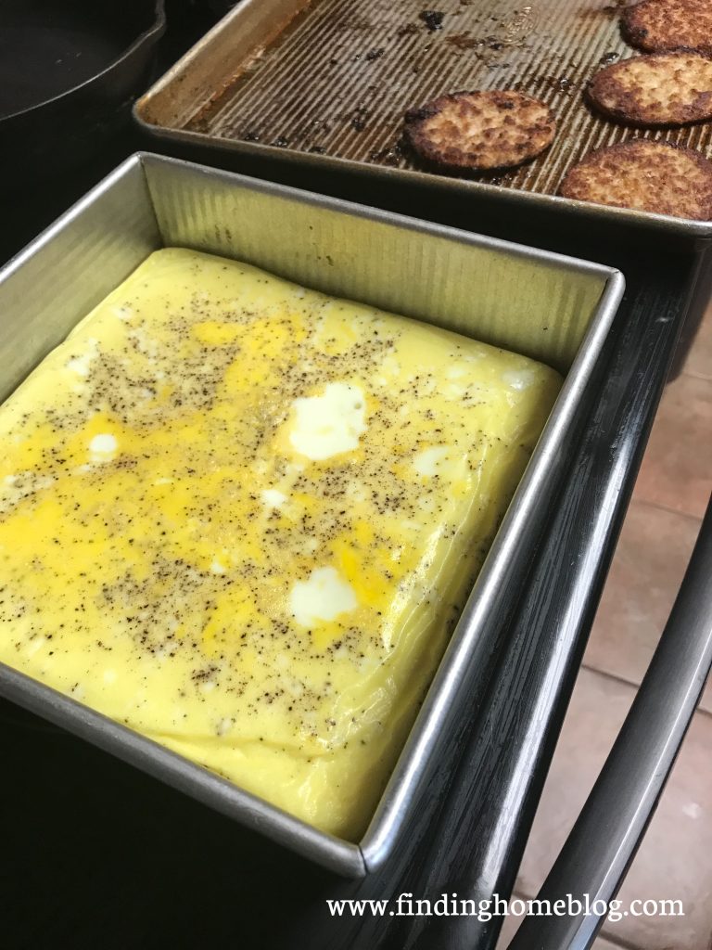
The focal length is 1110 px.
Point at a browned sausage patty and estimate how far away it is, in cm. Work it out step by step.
Pixel: (479, 130)
Endpoints: (405, 132), (555, 126)
Size in the image = √((555 - 405)² + (132 - 126)²) = 150 px
Physical size ≈ 8.3 cm
Depth = focal length · physical size / size in the image = 1110 · 8.3 / 150 = 61.4 cm
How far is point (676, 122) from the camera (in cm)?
62.2
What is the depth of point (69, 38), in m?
0.60
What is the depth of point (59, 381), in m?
0.51
